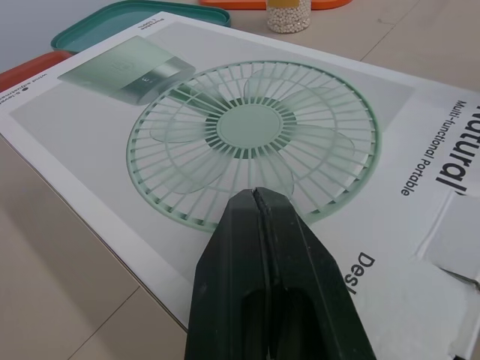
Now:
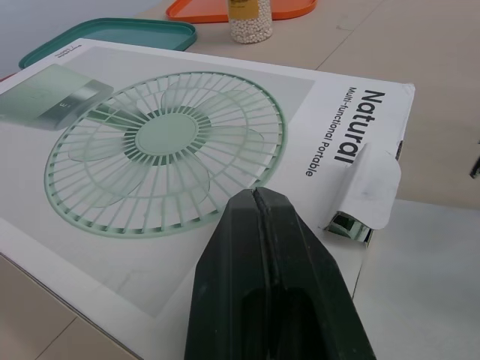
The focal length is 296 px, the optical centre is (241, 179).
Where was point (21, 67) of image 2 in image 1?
[54, 45]
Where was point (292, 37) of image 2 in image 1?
[331, 28]
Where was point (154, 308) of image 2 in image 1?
hidden
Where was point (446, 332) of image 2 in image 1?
out of view
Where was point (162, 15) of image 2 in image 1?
out of view
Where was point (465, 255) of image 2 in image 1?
out of view
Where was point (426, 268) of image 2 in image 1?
out of view
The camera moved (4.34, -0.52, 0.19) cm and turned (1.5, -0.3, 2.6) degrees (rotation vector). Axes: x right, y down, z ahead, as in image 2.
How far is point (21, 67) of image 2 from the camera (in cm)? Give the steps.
Same point in image 1: (54, 45)
Lens distortion: too large to triangulate
Depth by eye ~ 41.3 cm
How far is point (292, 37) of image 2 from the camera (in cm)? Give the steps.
Same point in image 1: (331, 28)
Lens distortion: small
With the camera's turn undone = (331, 28) rotated by (-1.5, 0.3, -2.6) degrees = (325, 34)
Parallax in x = 325 - 292 = 33 px
Pixels from centre = 325 - 241 = 84 px
Depth = (focal length * move right - pixels from centre * move ahead) / parallax = (296 * 4.34 - 84 * 0.19) / 33 = (1284.64 - 15.96) / 33 = 1268.68 / 33 = 38.4 cm
